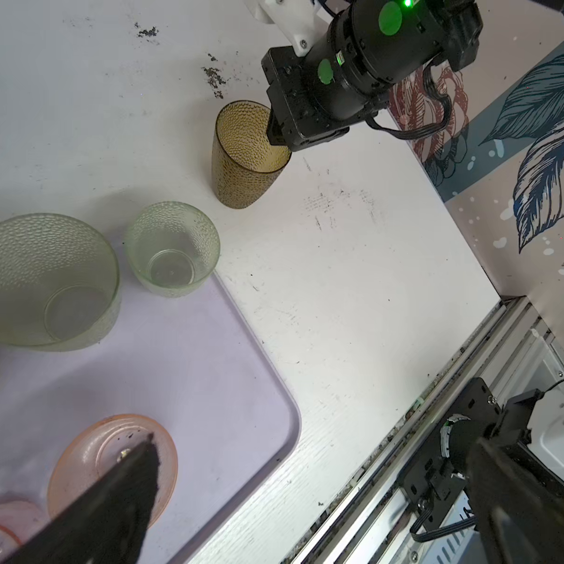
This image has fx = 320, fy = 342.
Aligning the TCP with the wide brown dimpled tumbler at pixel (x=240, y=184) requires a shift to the left.
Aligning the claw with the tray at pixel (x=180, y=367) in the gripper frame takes 12.7 cm to the left and 12.8 cm down.
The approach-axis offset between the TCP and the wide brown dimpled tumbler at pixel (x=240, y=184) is 26.2 cm.
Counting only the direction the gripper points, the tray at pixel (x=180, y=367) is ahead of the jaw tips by 18.1 cm.
